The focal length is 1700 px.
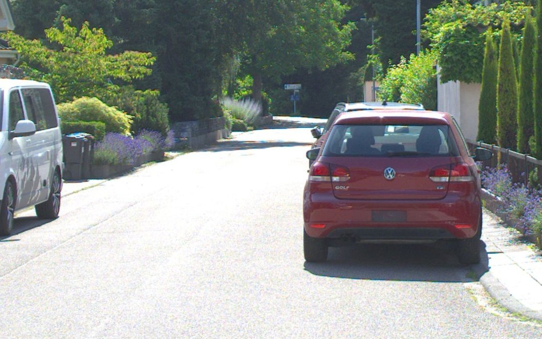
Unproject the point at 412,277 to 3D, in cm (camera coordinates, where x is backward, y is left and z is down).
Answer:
(-1553, -128, 97)

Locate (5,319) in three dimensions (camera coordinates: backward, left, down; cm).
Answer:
(-1272, 196, 110)

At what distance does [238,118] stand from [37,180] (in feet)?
178

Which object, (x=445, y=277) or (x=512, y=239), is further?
(x=512, y=239)

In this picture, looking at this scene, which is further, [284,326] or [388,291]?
[388,291]

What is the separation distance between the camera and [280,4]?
67.7 m

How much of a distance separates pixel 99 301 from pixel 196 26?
4907cm

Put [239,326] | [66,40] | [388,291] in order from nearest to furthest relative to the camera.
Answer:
[239,326] → [388,291] → [66,40]

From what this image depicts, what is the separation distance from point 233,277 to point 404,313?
2.98 metres

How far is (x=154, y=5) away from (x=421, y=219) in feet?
153

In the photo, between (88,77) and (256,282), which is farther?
(88,77)

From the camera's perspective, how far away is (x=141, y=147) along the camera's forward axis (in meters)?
38.2

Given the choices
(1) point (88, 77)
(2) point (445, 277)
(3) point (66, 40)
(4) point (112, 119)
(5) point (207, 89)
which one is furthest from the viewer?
(5) point (207, 89)

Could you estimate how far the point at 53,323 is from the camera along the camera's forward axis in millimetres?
12298

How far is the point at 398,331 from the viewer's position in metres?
11.8

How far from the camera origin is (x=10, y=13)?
51064 mm

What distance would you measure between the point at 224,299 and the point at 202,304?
1.28 ft

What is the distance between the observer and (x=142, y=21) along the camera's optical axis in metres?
60.9

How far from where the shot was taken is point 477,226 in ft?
52.5

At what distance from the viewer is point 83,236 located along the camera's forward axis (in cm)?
2061

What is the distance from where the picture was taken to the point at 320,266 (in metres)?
16.4

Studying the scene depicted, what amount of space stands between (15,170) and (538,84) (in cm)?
633

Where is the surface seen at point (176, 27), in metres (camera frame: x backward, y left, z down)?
(-61.93, 3.46, -5.12)
